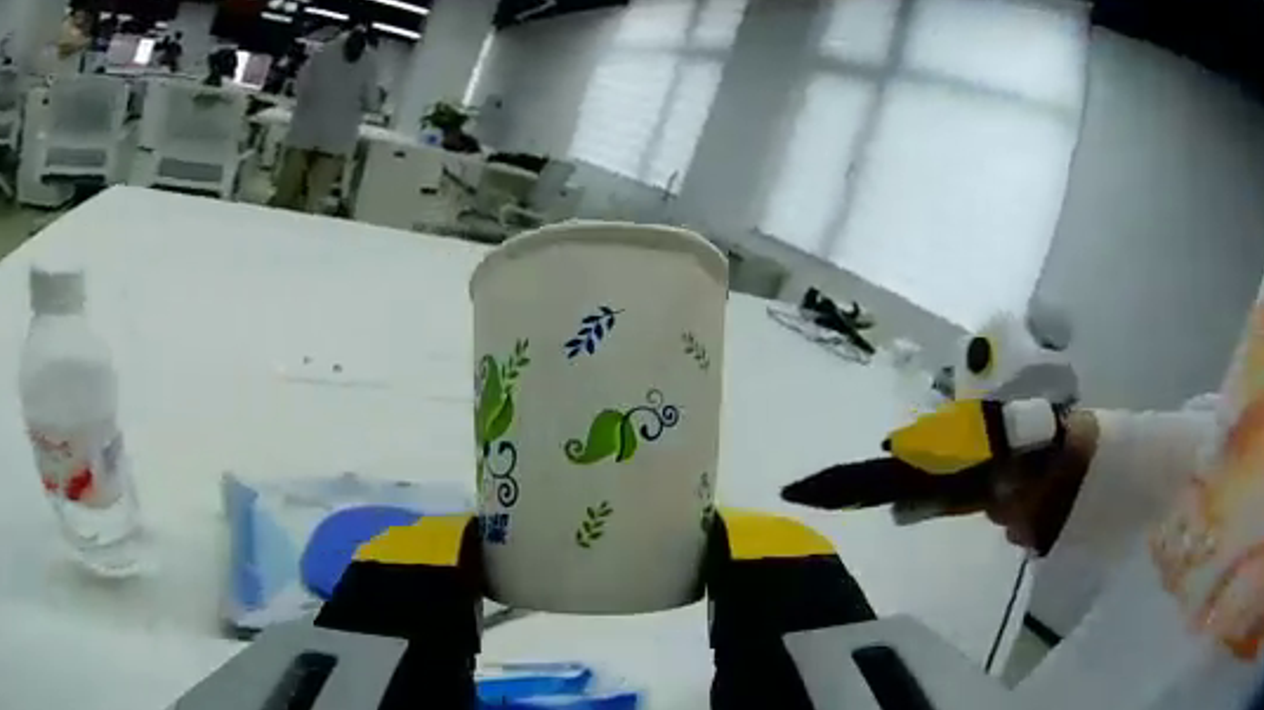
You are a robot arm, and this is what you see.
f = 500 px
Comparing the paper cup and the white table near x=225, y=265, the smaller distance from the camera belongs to the paper cup.
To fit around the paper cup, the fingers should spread 0.050 m.
